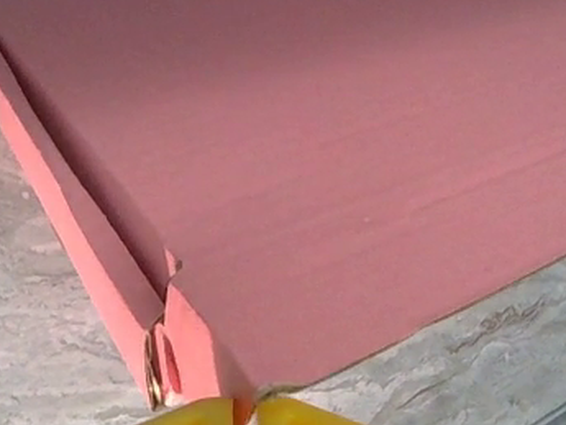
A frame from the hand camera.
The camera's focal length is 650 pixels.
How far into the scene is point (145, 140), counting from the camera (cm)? approx. 13.3 centimetres
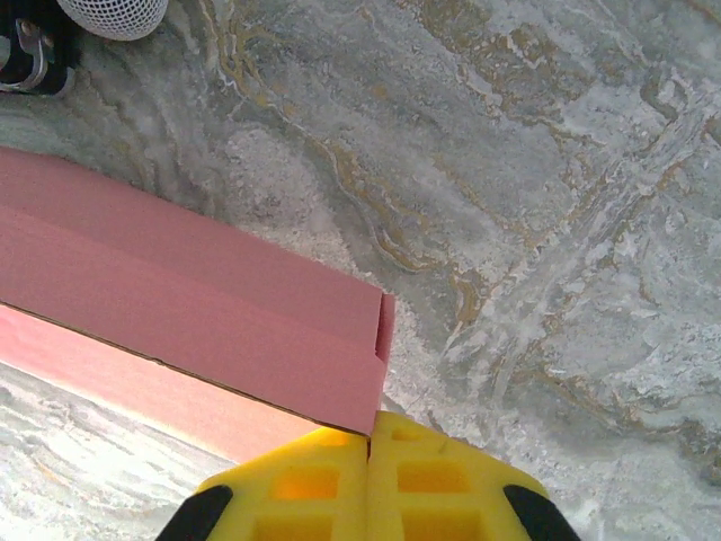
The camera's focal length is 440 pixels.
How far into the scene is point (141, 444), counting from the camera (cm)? approx. 26.2 centimetres
